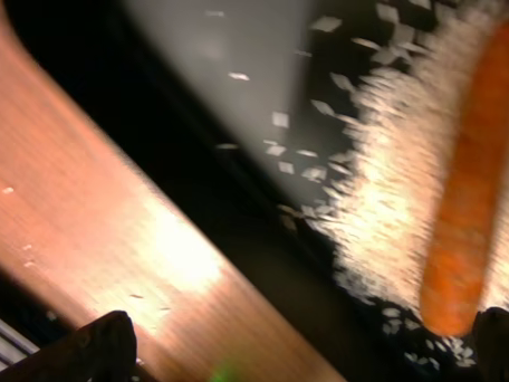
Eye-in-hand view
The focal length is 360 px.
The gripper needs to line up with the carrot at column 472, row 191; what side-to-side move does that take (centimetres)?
Right: 6.3 cm.
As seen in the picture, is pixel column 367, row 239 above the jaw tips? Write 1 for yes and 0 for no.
1.
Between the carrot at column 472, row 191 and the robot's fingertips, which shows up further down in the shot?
The robot's fingertips.
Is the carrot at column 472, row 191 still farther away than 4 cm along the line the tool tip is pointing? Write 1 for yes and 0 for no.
1
